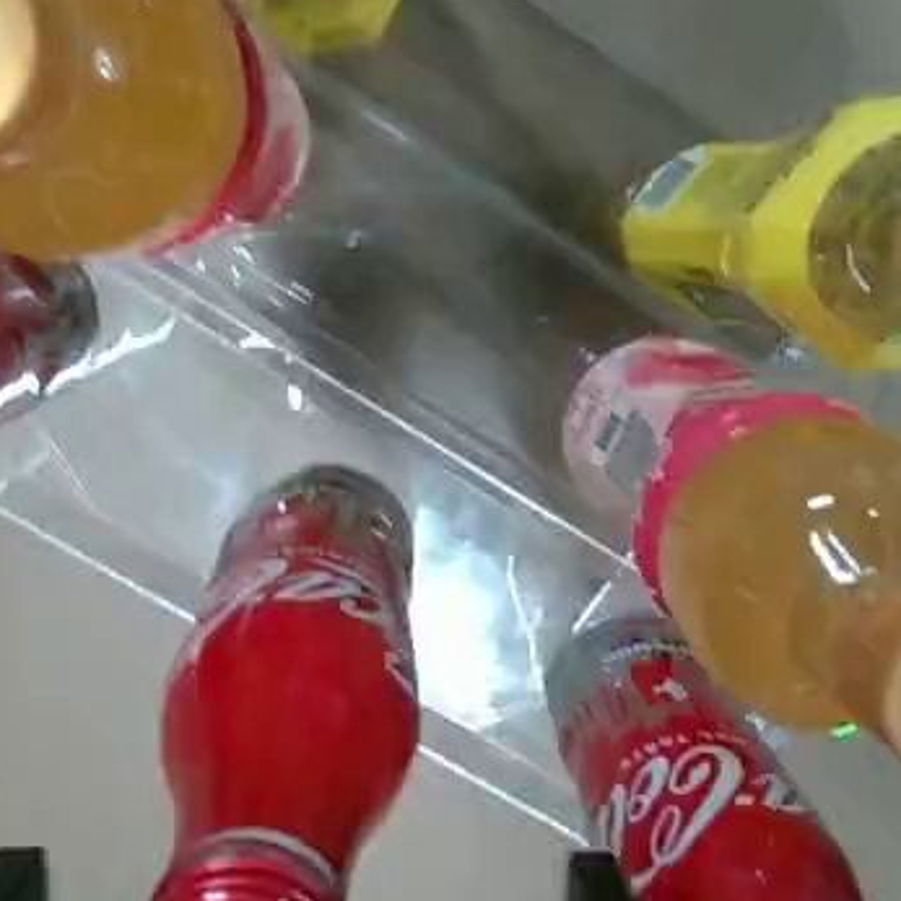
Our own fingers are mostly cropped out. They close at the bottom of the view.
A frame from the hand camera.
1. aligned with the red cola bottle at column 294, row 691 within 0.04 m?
Yes
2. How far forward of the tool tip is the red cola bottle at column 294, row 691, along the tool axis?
2.3 cm
